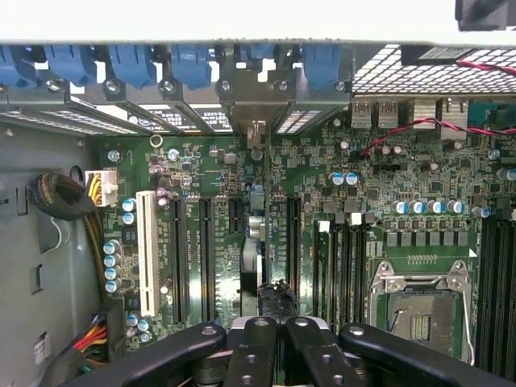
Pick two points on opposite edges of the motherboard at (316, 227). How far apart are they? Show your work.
Real size ≈ 27.4 cm
Edge pixels: (104, 220), (481, 234)
Size in pixels = √((481 − 104)² + (234 − 220)²) = 377 px
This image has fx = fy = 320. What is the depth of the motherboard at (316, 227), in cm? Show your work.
Distance from the camera = focal length × real size ÷ size in pixels = 320 × 27.4 ÷ 377 = 23.3 cm
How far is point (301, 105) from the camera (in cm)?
11.9
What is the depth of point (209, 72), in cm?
10.6
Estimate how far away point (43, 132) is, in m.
0.173
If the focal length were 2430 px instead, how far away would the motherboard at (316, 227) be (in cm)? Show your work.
Distance from the camera = focal length × real size ÷ size in pixels = 2430 × 27.4 ÷ 377 = 176.6 cm
